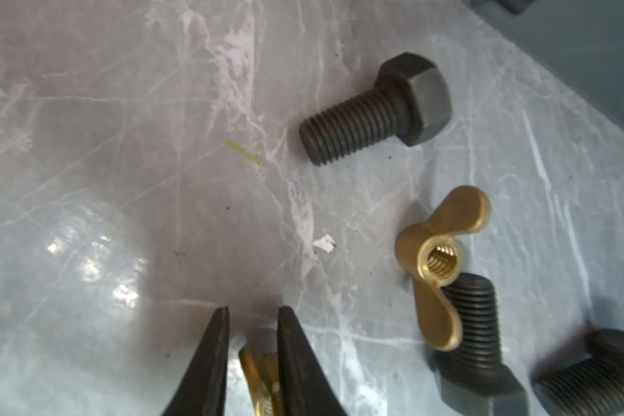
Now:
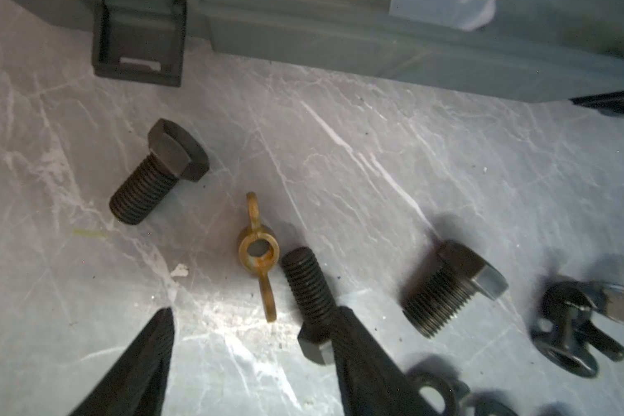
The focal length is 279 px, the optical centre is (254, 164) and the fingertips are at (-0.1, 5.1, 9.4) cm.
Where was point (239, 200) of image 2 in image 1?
[419, 190]
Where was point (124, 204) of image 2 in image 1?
[322, 134]
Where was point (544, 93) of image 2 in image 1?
out of view
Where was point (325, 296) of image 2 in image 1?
[494, 344]
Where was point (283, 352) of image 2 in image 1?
[395, 384]
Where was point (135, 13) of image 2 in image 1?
out of view
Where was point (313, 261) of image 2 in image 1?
[491, 298]
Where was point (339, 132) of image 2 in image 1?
[545, 163]
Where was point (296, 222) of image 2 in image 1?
[465, 242]
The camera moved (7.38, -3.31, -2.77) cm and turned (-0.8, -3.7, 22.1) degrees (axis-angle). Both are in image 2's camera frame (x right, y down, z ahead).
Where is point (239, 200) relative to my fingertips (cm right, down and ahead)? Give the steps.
Match in image 1: (419, 190)
Lens distortion: small
With the camera's turn undone = (419, 190) rotated by (0.8, 3.7, -22.1) degrees = (441, 117)
Disparity in x = 441 − 239 = 202 px
Pixels from centre = 441 − 254 = 187 px
Depth = (focal length × move right − pixels from centre × move ahead) ÷ disparity = (279 × 7.38 − 187 × (-2.77)) ÷ 202 = (2059.02 − (-517.99)) ÷ 202 = 2577.01 ÷ 202 = 12.8 cm
Right of the camera ≈ -0.7 cm
Down from the camera ≈ 1.5 cm
Offset = (right, down, depth) − fingertips = (-0.7, 1.5, 12.8) − (-0.1, 5.1, 9.4) = (-0.6, -3.6, 3.4) cm
Would the fingertips close on that exact spot? no
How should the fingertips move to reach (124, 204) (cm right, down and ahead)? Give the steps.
Match in image 1: (322, 134)
Lens distortion: small
With the camera's turn undone = (322, 134) rotated by (0.8, 3.7, -22.1) degrees = (324, 102)
Disparity in x = 324 − 124 = 200 px
Pixels from centre = 324 − 254 = 70 px
Depth = (focal length × move right − pixels from centre × move ahead) ÷ disparity = (279 × 7.38 − 70 × (-2.77)) ÷ 200 = (2059.02 − (-193.9)) ÷ 200 = 2252.92 ÷ 200 = 11.3 cm
Right of the camera = (x − centre x) × depth ÷ focal length = (124 − 254) × 11.3 ÷ 279 = -5.3 cm
Down from the camera = (y − centre y) × depth ÷ focal length = (204 − 164) × 11.3 ÷ 279 = 1.6 cm
Offset = (right, down, depth) − fingertips = (-5.3, 1.6, 11.3) − (-0.1, 5.1, 9.4) = (-5.2, -3.5, 1.9) cm
Would the fingertips close on that exact spot? no
